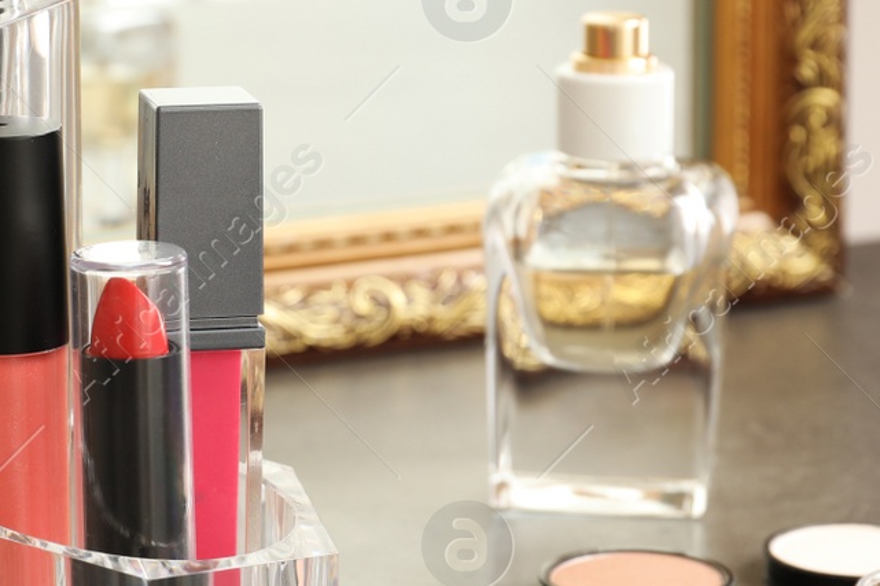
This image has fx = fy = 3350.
Is the perfume bottle located at column 607, row 298 or the pink lip gloss tube located at column 218, row 305 the nearer one?
The pink lip gloss tube
The spot at column 722, row 65 — depth in inches?
Approx. 33.5 inches
Say the depth of the spot at column 523, row 461. Measure in inches.
Approx. 27.7 inches
What is the distance between the camera and the spot at column 526, row 349 in inches?
Approx. 27.5 inches
